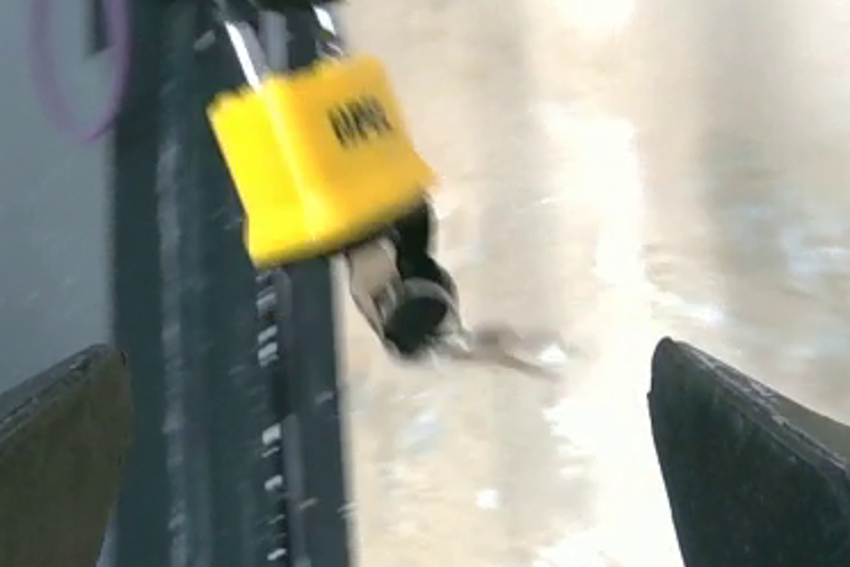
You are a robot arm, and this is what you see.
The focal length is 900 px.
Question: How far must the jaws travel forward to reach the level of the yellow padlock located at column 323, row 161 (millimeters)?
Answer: 49

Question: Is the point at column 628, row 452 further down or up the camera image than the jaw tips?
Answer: down

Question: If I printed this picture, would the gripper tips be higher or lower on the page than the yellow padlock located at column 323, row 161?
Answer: lower

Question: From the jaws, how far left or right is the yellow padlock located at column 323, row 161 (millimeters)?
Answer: left: 13

